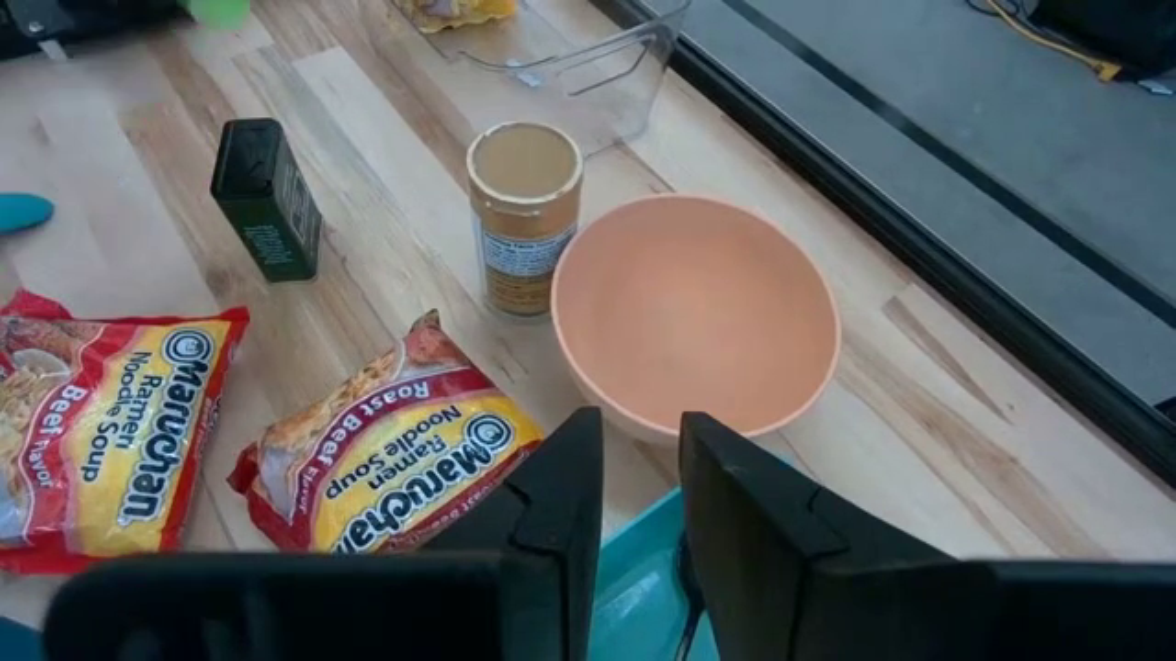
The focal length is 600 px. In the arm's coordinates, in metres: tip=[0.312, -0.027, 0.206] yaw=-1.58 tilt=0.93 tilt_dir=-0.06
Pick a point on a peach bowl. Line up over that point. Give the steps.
Peach bowl: at (695, 311)
Where the gripper would land: (580, 610)
Offset right in the picture ~ 0.067 m
Offset up in the picture ~ 0.169 m
Picture right, in the arm's axes = (cos(yaw), sin(yaw)) = (cos(-1.58), sin(-1.58)) = (-0.009, -1.000)
Picture up, in the arm's axes = (-sin(yaw), cos(yaw)) = (1.000, -0.009)
Move = offset right * picture right + offset up * picture up = 0.067 * (-0.009, -1.000) + 0.169 * (1.000, -0.009) = (0.168, -0.069) m
New position = tip + move = (0.312, -0.027) + (0.168, -0.069) = (0.480, -0.096) m
Distance to move = sqrt(0.168**2 + (-0.069)**2) = 0.182 m
Already lined up (within 0.02 m)? 0.182 >= 0.02, so no
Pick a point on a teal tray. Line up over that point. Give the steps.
Teal tray: at (638, 612)
Where the gripper would land: (580, 610)
Offset right in the picture ~ 0.028 m
Offset up in the picture ~ -0.002 m
Picture right, in the arm's axes = (cos(yaw), sin(yaw)) = (cos(-1.58), sin(-1.58)) = (-0.009, -1.000)
Picture up, in the arm's axes = (-sin(yaw), cos(yaw)) = (1.000, -0.009)
Move = offset right * picture right + offset up * picture up = 0.028 * (-0.009, -1.000) + (-0.002) * (1.000, -0.009) = (-0.002, -0.028) m
New position = tip + move = (0.312, -0.027) + (-0.002, -0.028) = (0.310, -0.055) m
Distance to move = sqrt((-0.002)**2 + (-0.028)**2) = 0.028 m
Already lined up (within 0.02 m)? 0.028 >= 0.02, so no
